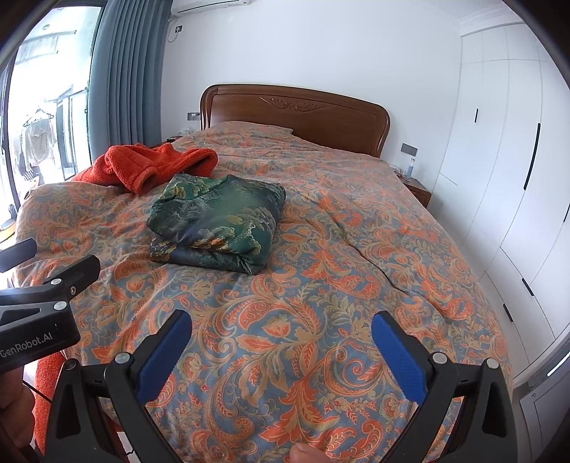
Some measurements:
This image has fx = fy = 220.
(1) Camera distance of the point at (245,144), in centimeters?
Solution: Approximately 145.0 cm.
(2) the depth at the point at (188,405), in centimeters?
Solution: About 21.4 cm.
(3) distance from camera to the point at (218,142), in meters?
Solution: I'd estimate 1.462 m.
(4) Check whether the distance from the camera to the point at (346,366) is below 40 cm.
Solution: yes
